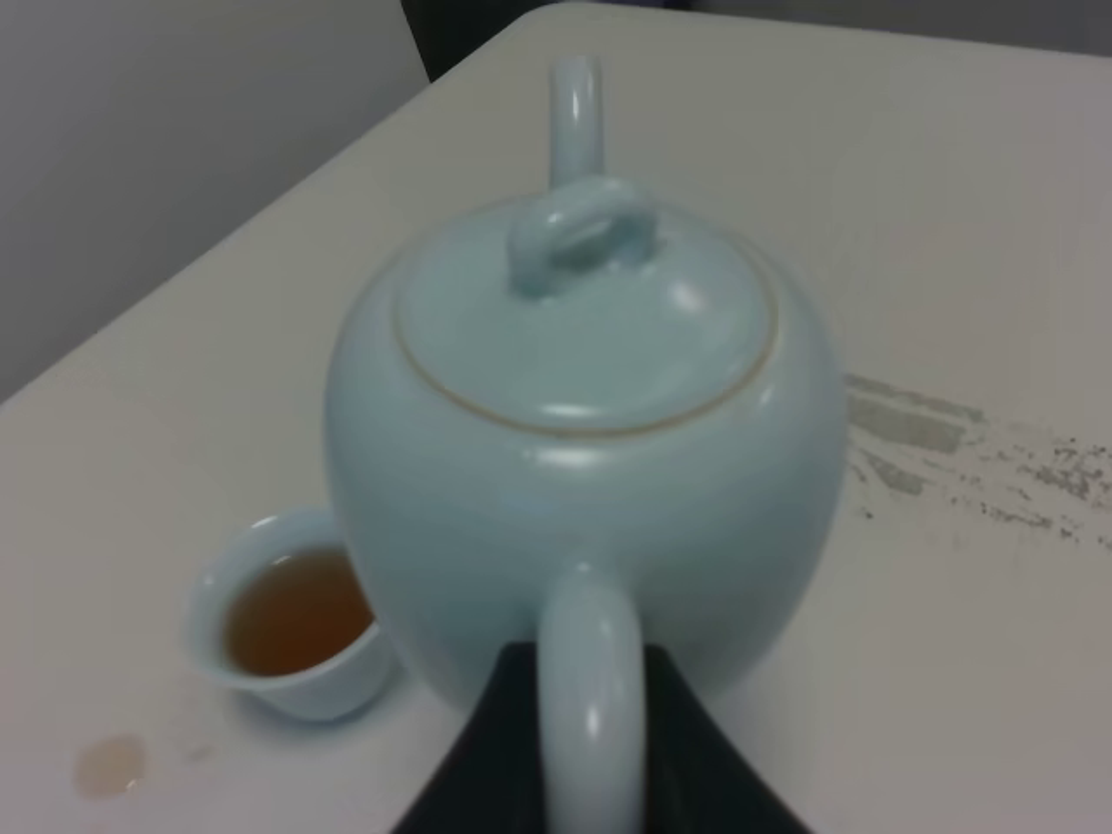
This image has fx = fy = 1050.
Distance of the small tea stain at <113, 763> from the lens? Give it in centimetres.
~29 cm
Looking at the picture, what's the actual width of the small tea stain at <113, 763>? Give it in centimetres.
~2 cm
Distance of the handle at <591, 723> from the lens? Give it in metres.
~0.09 m
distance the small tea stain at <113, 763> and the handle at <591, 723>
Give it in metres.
~0.24 m
